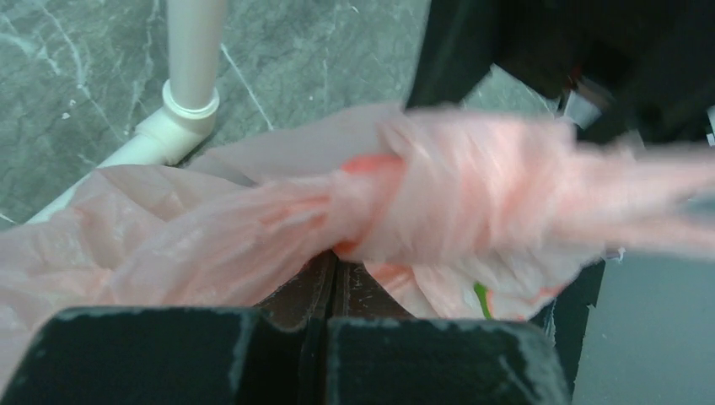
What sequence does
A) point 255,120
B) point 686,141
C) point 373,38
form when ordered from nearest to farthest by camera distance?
point 686,141 < point 255,120 < point 373,38

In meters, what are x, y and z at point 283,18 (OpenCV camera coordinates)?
(-0.068, -0.174, 0.339)

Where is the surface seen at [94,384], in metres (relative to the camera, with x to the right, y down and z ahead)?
(-0.022, 0.015, 0.030)

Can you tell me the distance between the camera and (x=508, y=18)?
16.0 cm

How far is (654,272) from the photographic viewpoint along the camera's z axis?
1.584 ft

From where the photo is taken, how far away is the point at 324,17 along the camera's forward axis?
1.182 feet

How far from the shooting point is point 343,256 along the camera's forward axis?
11.7 cm

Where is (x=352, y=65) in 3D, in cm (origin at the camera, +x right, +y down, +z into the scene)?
(-0.4, -13.8, 35.9)

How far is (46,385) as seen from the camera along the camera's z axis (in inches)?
1.18

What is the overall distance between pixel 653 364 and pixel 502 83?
38.3cm

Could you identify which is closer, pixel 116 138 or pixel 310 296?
pixel 310 296

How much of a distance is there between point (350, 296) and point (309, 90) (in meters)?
0.28

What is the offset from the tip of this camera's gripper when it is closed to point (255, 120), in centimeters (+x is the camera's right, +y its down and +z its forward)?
(-7.7, -8.7, 14.8)

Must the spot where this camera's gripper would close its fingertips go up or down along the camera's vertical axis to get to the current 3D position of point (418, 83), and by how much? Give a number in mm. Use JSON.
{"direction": "up", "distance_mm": 69}

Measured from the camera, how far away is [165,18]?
289mm

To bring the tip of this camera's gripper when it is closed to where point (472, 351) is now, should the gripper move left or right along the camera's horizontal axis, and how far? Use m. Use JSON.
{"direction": "right", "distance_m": 0.016}

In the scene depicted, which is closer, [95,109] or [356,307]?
[356,307]

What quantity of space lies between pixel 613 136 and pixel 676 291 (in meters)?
0.54

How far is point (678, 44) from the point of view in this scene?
100 millimetres

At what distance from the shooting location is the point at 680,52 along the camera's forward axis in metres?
0.10

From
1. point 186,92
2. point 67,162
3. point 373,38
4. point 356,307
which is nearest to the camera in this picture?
point 356,307

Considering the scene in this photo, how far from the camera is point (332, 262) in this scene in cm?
11.3

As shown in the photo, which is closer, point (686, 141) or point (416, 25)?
point (686, 141)

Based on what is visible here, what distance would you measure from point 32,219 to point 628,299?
0.58 meters

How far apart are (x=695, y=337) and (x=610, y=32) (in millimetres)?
561

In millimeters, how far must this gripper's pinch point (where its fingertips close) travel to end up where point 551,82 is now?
126

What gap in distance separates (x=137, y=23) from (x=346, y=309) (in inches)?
12.06
